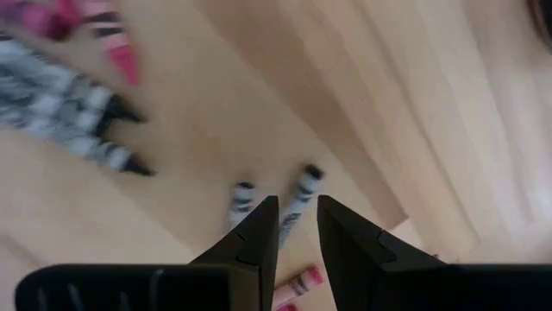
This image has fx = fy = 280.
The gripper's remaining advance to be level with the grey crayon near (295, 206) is 1.7 centimeters.
